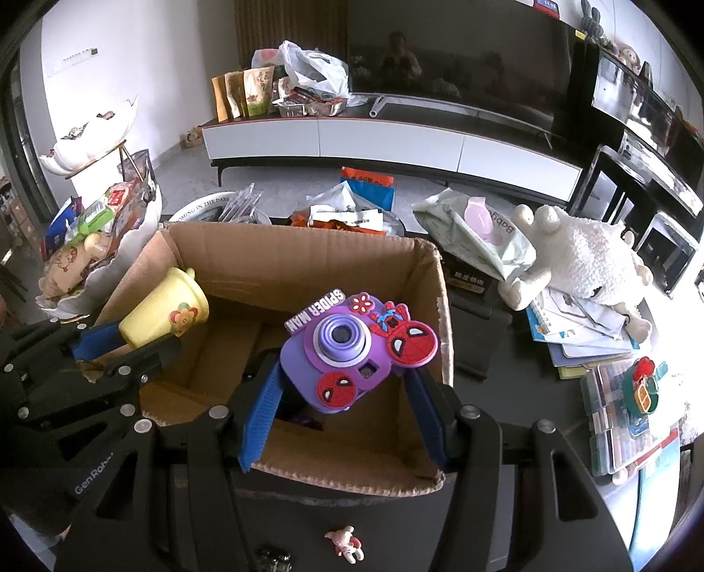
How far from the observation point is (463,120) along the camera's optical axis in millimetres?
1056

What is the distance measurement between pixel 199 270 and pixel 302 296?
10.1 cm

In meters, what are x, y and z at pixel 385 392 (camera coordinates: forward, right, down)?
(0.245, 0.039, 0.102)

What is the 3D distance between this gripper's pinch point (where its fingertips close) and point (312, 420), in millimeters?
128

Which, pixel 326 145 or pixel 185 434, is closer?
pixel 185 434

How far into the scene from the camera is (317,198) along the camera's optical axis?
29.1cm

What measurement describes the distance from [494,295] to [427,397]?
295 mm

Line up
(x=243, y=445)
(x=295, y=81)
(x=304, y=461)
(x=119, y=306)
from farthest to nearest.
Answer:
1. (x=295, y=81)
2. (x=119, y=306)
3. (x=304, y=461)
4. (x=243, y=445)

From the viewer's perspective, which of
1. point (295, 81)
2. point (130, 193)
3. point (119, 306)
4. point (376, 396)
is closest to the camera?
point (119, 306)

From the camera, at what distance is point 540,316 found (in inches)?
10.74

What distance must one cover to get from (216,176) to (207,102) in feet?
5.523

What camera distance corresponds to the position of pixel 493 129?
3.303 feet

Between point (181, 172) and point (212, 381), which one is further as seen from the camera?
point (181, 172)

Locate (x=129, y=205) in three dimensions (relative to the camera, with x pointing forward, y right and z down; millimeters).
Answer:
(280, -304, -115)

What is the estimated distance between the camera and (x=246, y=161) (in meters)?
1.256

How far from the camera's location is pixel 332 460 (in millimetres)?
113

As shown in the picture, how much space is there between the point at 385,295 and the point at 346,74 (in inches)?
53.13

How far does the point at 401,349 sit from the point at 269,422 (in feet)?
0.201

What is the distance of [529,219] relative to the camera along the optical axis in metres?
0.385

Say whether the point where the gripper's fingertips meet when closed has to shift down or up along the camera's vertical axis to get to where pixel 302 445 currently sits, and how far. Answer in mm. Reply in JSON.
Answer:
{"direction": "down", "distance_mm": 52}

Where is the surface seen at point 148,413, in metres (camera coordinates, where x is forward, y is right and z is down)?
(0.100, -0.100, 0.064)

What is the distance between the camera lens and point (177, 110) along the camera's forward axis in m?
1.871

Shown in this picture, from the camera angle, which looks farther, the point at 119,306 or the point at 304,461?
the point at 119,306

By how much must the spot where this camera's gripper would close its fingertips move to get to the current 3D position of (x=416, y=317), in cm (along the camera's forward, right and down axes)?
(4.6, 4.6, -1.6)

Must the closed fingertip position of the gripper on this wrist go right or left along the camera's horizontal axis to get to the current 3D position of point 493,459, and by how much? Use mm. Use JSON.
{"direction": "right", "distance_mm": 38}

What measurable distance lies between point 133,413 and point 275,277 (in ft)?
0.486

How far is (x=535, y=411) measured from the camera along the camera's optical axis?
0.226m
